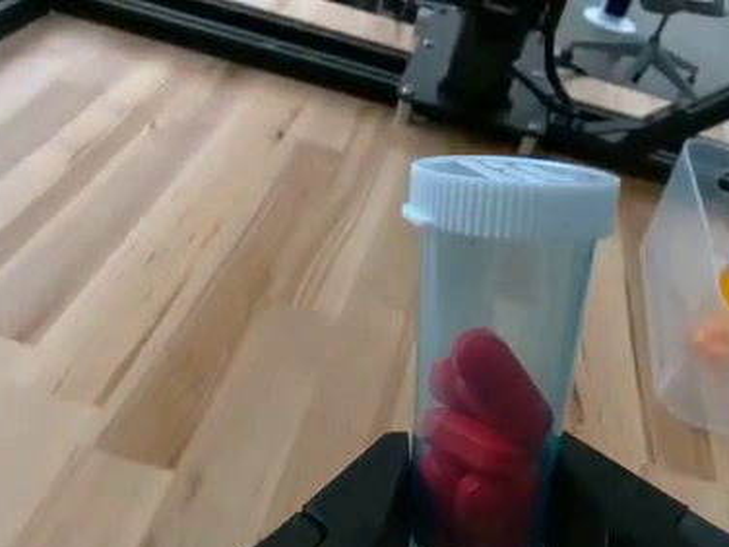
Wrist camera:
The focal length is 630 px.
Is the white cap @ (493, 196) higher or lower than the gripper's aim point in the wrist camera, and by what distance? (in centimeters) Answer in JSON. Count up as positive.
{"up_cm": 4.7}
